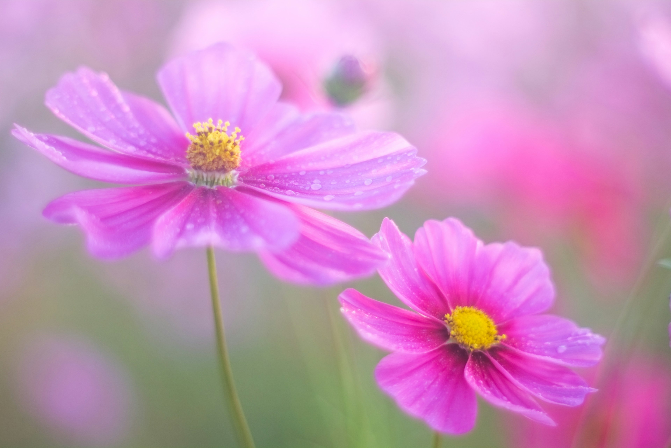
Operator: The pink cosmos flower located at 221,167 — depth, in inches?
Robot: 7.8in
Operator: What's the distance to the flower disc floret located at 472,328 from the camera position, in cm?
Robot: 17.7cm
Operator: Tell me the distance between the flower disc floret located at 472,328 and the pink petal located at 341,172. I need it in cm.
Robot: 4.2cm
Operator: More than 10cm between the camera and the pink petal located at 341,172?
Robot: Yes
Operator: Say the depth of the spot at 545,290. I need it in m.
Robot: 0.181m
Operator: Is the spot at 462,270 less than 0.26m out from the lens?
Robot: Yes
